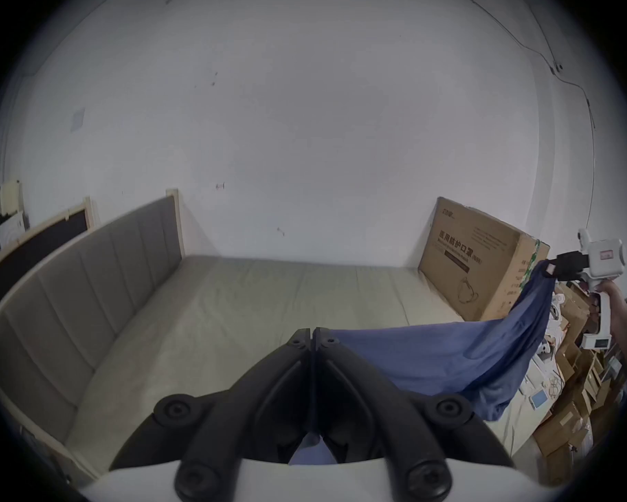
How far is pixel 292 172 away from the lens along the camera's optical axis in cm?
90.9

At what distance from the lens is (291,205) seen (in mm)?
979

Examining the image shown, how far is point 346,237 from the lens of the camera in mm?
1086

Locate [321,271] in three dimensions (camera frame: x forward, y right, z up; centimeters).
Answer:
(103.2, 4.0, -11.0)

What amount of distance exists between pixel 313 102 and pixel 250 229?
727 mm

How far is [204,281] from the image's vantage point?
0.81 metres

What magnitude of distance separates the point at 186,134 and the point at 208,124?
0.13 meters

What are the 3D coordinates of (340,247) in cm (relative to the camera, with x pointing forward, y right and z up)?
(110.7, 15.7, 2.1)

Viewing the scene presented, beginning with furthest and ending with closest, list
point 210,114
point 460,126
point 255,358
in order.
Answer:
point 460,126 > point 210,114 > point 255,358

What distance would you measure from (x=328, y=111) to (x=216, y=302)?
1.00 metres

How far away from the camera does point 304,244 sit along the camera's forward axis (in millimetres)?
1078

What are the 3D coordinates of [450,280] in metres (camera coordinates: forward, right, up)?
(0.911, 0.761, -0.162)

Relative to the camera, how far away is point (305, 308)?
2.479ft

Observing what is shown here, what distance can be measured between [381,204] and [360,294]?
20.10 inches

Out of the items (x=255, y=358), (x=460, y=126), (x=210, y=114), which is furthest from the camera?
(x=460, y=126)

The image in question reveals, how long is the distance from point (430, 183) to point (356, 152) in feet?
1.66

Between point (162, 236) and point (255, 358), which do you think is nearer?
point (255, 358)

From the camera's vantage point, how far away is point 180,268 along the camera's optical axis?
872 millimetres

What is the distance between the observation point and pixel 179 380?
380 mm

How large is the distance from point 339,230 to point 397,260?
0.45 m

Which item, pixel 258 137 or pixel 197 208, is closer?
pixel 258 137

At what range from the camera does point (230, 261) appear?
1007 mm

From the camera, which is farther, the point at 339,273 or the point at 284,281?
the point at 339,273
